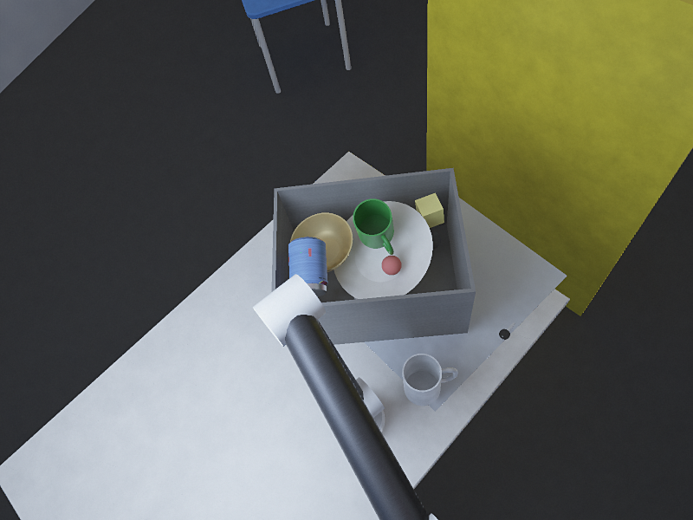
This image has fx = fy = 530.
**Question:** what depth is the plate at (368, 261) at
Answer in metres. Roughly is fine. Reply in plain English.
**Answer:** It's about 1.19 m away.

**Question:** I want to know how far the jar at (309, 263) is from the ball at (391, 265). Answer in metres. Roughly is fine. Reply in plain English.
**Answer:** About 0.17 m, straight-line.

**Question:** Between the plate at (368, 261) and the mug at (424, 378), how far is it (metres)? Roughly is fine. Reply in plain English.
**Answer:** Close to 0.28 m.

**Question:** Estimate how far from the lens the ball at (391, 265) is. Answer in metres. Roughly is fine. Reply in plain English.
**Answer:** Around 1.12 m.

